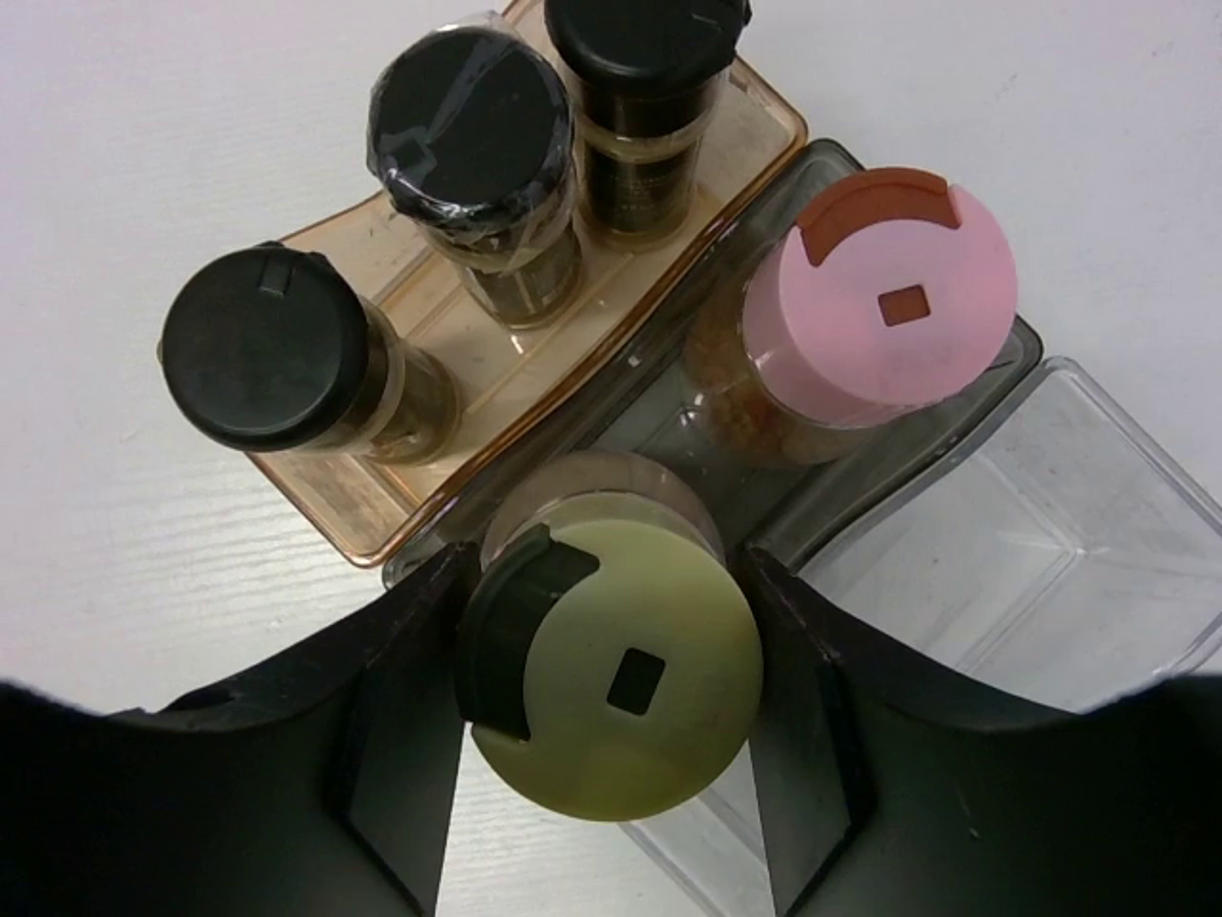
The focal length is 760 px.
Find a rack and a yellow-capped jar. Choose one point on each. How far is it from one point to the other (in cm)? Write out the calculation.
Rack: at (340, 512), depth ≈ 18.6 cm
Yellow-capped jar: at (621, 692), depth ≈ 11.8 cm
Gap in the image plane ≈ 7.2 cm
Depth gap = 18.6 - 11.8 = 6.8 cm
Straight-line distance = sqrt(gap in the image plane^2 + depth gap^2) = sqrt(7.2^2 + 6.8^2) = 9.9 cm
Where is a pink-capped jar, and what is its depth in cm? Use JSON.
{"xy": [883, 291], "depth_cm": 14.1}
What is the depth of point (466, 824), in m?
0.24
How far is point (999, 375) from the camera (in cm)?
18.8
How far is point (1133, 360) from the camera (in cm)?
25.0
